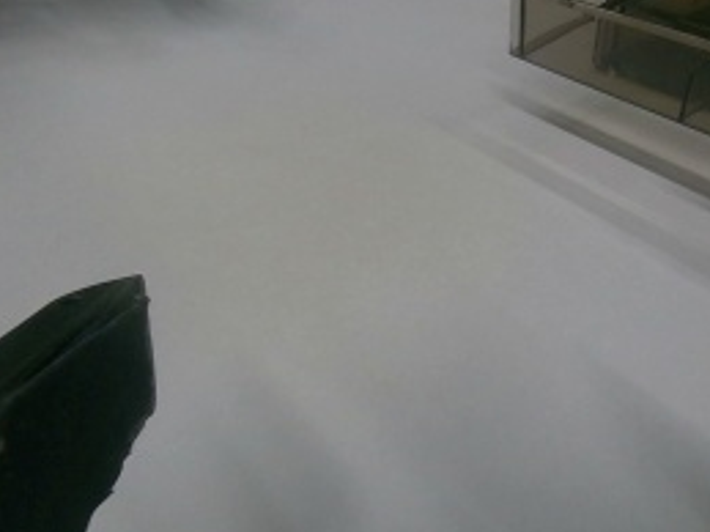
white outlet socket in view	No
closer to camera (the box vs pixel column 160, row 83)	box
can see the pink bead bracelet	No
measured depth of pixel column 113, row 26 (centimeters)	40.4
